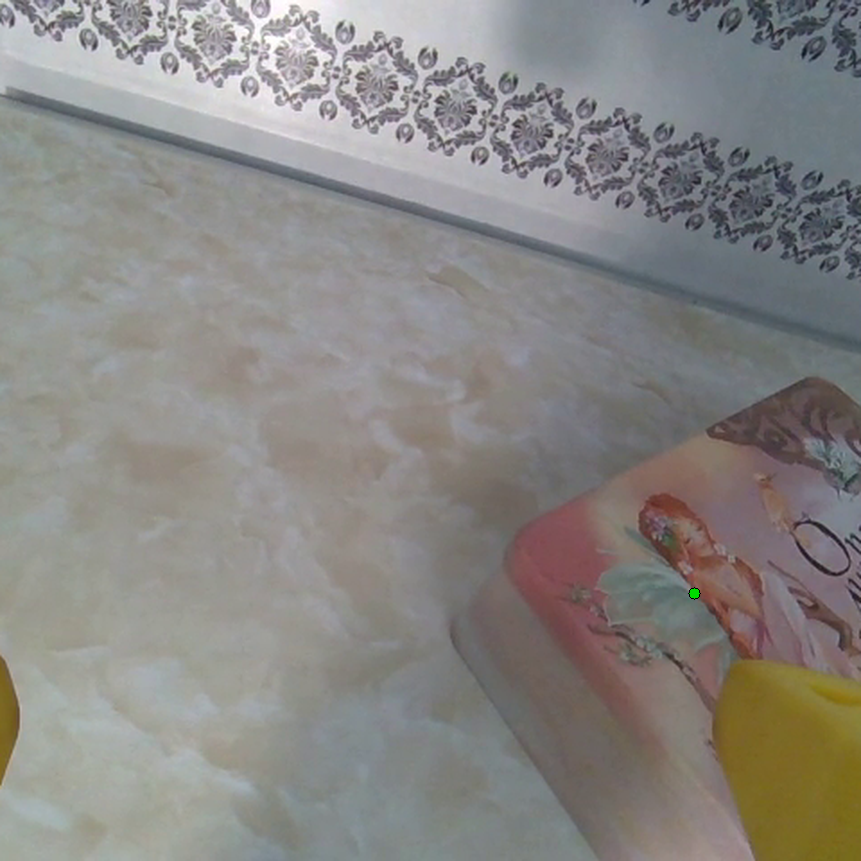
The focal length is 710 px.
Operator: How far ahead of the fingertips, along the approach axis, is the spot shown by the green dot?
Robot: roughly 14.8 cm
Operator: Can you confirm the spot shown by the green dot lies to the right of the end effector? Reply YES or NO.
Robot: YES
